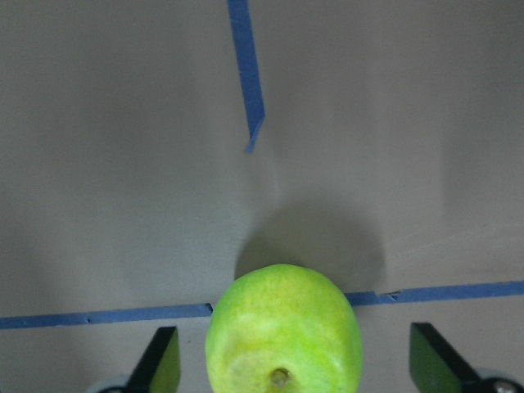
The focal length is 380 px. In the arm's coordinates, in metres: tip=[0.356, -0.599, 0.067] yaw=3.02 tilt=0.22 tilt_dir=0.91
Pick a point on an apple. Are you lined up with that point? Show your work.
Apple: pixel (284, 332)
Going straight down, the gripper lands at: (293, 304)
Offset right in the image ≈ -0.004 m
Offset up in the image ≈ -0.011 m
Image right, in the arm's axes = (cos(yaw), sin(yaw)) = (cos(3.02), sin(3.02)) = (-0.993, 0.121)
Image up, in the arm's axes = (-sin(yaw), cos(yaw)) = (-0.121, -0.993)
Move = offset right × image right + offset up × image up = -0.004 × (-0.993, 0.121) + (-0.011) × (-0.121, -0.993) = (0.005, 0.010) m
Target = tip + move = (0.356, -0.599) + (0.005, 0.010) = (0.361, -0.589) m
Distance to move = √(0.005² + 0.010²) = 0.011 m
Lined up (within 0.02 m)? 0.011 < 0.02, so yes
